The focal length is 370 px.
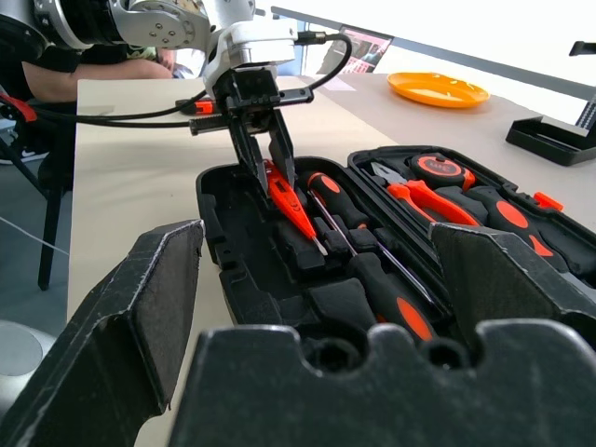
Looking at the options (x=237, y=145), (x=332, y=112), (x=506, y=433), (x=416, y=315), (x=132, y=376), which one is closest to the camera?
(x=506, y=433)

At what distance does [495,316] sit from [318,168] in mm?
299

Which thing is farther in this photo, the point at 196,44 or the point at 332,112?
the point at 332,112

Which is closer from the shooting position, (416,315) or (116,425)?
(116,425)

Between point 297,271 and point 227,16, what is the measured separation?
21.4 cm

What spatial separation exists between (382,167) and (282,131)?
0.119m

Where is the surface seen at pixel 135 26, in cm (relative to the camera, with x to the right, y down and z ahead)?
(-13.4, -16.2, 30.6)

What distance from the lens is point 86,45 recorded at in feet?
1.062

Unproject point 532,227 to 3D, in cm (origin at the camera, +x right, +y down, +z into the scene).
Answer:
(18.9, 0.7, 29.2)

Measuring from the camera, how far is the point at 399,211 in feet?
0.966

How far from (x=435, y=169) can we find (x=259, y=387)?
365 mm

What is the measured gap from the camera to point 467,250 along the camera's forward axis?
0.084 metres

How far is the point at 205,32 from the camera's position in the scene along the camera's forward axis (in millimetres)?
311

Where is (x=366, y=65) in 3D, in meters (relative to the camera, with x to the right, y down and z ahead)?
(0.199, -0.431, 1.030)

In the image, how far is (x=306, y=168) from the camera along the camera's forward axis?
0.361m

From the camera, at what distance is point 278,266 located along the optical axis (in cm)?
26.0

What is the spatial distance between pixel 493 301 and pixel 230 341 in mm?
54

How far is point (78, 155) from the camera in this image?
39.1 centimetres

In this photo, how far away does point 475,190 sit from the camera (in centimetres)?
34.0

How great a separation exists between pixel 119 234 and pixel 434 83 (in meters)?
0.692

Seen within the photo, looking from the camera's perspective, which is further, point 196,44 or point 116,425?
point 196,44

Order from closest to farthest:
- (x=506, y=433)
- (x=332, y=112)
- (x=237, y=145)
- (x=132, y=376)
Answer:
(x=506, y=433)
(x=132, y=376)
(x=237, y=145)
(x=332, y=112)

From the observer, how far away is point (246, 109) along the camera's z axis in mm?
288
